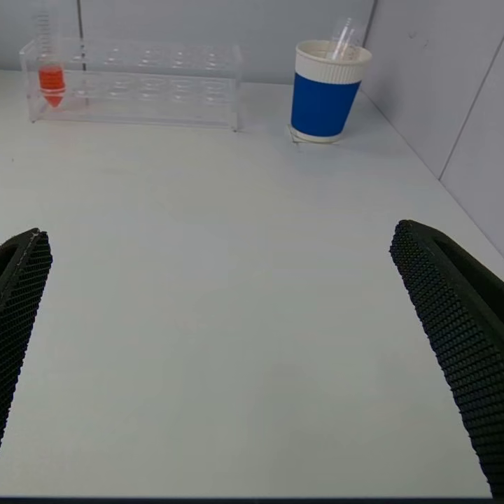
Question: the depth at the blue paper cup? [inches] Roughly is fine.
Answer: The blue paper cup sits about 18 inches away.

